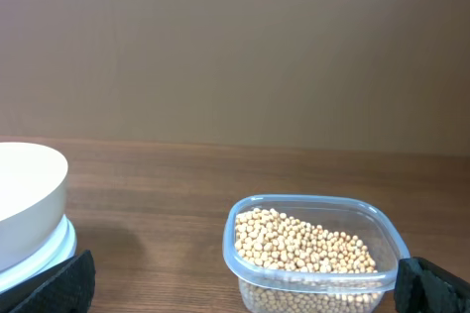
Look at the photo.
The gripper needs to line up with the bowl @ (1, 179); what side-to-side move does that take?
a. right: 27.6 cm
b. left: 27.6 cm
b.
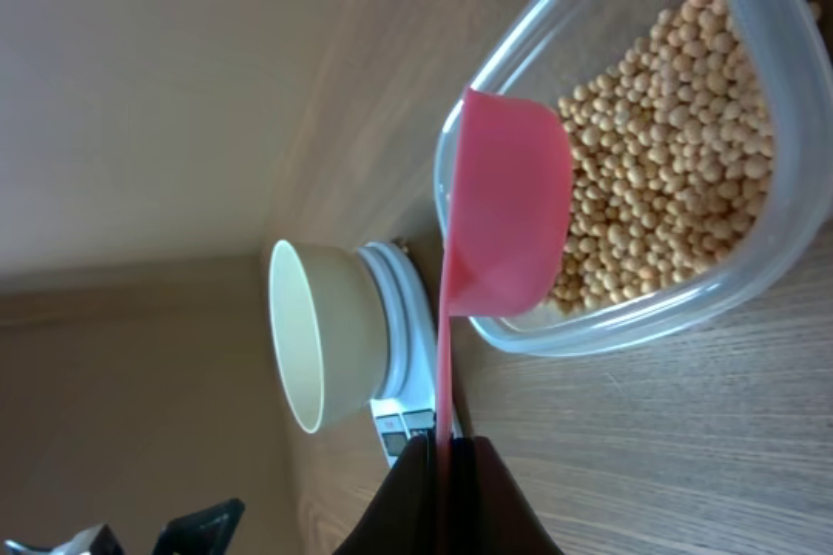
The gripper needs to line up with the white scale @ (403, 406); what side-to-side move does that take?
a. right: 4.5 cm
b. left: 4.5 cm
b.
